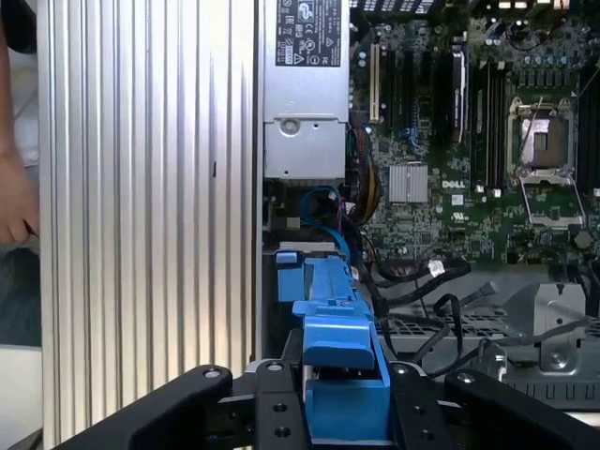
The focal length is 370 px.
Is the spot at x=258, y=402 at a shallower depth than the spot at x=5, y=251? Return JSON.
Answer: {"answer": true}
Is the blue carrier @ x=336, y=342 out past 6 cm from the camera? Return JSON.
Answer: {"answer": true}
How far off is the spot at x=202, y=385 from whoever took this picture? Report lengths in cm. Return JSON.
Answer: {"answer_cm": 10.0}
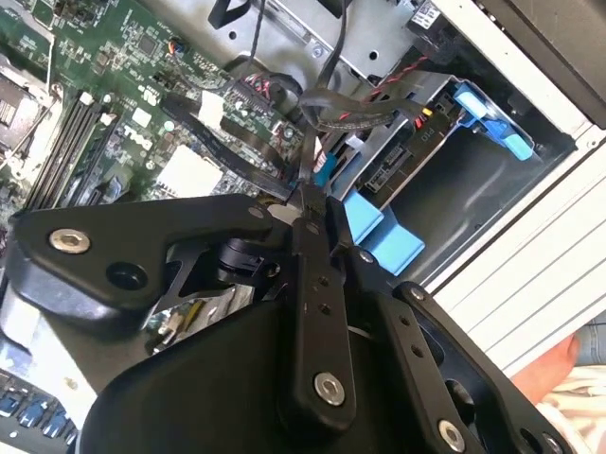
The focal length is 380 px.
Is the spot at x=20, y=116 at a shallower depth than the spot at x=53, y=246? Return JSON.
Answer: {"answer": false}
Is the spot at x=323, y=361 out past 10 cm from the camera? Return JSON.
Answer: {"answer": false}
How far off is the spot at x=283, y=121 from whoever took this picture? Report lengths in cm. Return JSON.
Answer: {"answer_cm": 31.4}
